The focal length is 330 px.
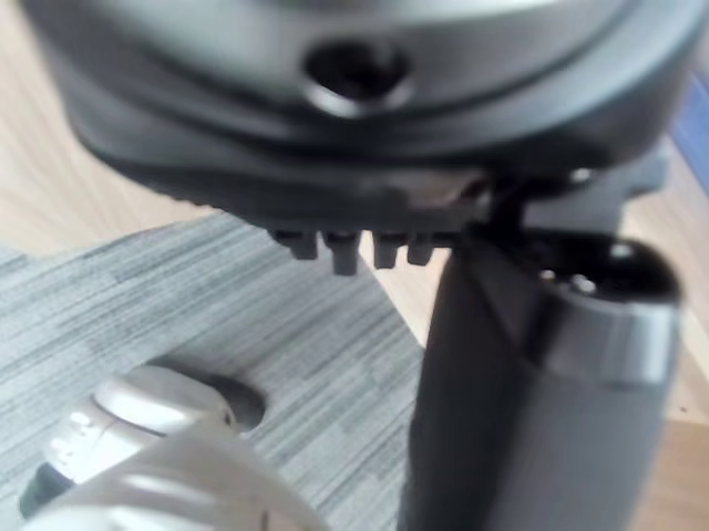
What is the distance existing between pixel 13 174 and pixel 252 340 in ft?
1.179

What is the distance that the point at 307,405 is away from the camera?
0.579m

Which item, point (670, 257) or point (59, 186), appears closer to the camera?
point (670, 257)

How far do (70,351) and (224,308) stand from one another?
0.215 metres

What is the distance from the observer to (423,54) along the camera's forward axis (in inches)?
1.46

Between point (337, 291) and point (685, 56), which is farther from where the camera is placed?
point (337, 291)

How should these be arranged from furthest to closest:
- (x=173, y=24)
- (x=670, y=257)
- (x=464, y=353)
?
(x=670, y=257) > (x=464, y=353) > (x=173, y=24)

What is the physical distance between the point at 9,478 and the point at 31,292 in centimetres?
25.5

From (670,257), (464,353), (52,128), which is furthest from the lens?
(52,128)

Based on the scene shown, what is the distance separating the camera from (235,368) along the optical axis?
1.805 feet

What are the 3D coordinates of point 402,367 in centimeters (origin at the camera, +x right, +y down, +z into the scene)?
(6.6, 16.1, 65.3)

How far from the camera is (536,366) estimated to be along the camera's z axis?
0.153 ft

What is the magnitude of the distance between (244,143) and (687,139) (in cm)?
33.1

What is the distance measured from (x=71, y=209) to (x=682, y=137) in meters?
0.598

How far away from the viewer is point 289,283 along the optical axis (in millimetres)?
606

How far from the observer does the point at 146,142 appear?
44 millimetres

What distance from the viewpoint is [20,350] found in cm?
45.9

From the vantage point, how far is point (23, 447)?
43.8cm

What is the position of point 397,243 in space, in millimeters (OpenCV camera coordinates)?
(9, -14, 106)

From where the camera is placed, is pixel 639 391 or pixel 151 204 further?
pixel 151 204

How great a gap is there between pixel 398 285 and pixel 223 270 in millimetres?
318

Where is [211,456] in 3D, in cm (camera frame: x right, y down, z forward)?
(-11.0, 11.8, 23.0)

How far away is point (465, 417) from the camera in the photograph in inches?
2.27
